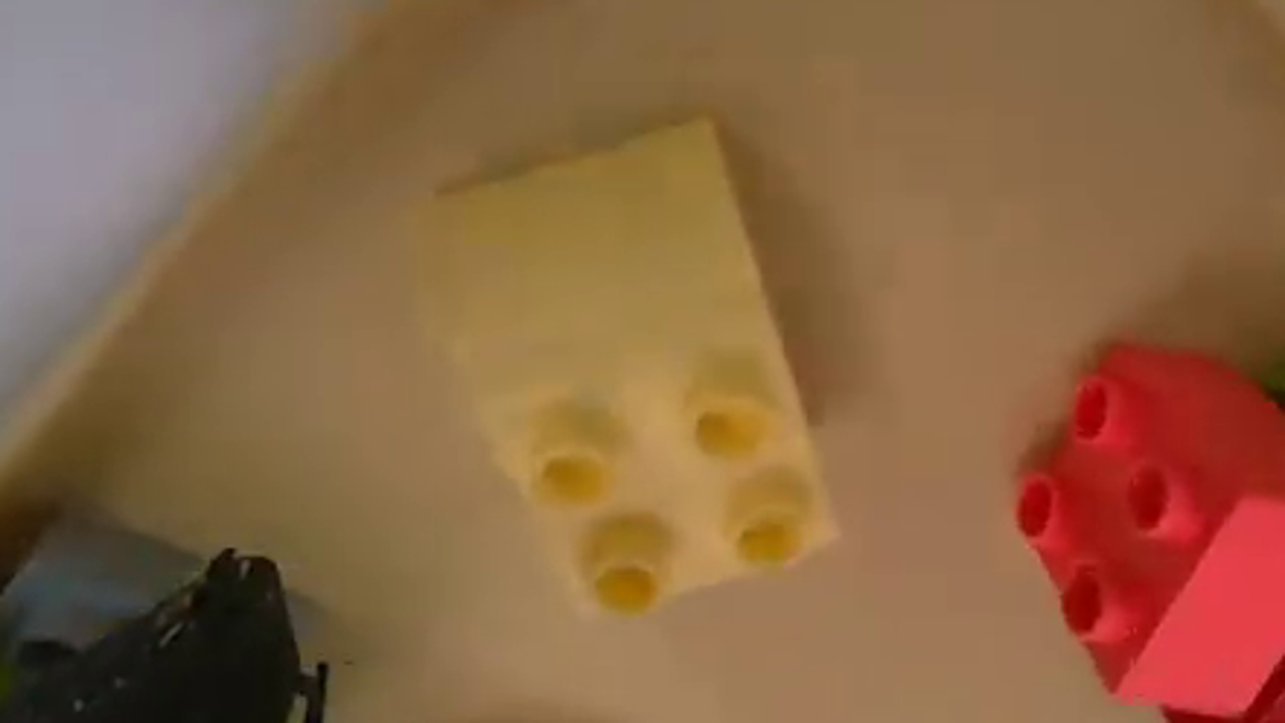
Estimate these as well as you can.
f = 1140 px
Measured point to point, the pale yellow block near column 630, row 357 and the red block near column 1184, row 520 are 6 cm apart.
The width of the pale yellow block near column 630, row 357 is 3 cm.
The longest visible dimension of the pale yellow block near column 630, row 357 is 5 cm.
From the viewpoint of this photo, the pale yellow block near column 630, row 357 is 12 cm away.
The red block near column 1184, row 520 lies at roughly 13 cm from the camera.
